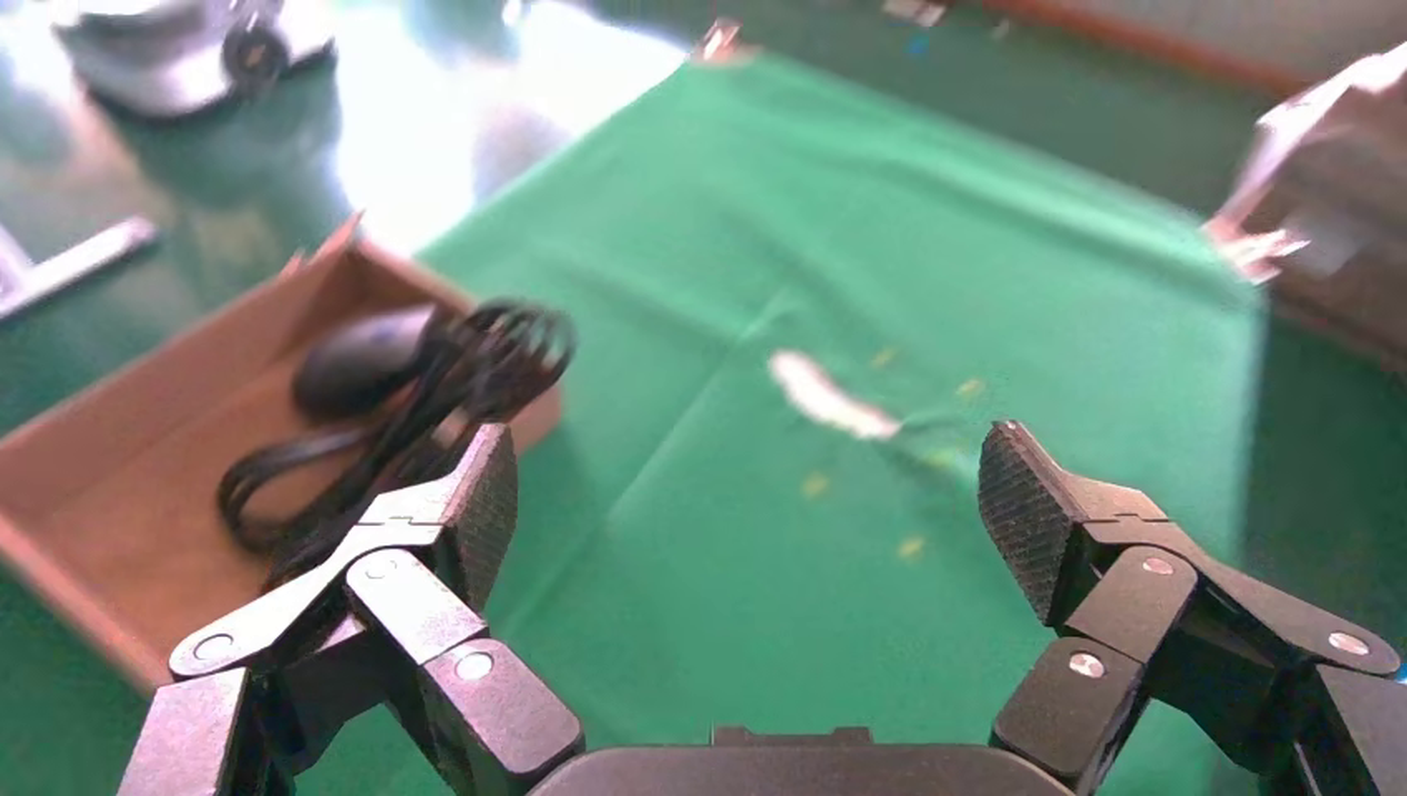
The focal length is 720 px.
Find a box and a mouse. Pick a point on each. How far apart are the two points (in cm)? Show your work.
Box: at (120, 548), depth ≈ 38.4 cm
Mouse: at (364, 364), depth ≈ 43.0 cm
Offset across the image ≈ 15.0 cm
Depth offset = 43.0 - 38.4 = 4.6 cm
Distance = √(offset across the image² + depth offset²) = √(15.0² + 4.6²) = 15.7 cm
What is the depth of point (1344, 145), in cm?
154.4
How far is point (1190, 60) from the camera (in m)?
2.872
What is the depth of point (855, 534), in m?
0.444
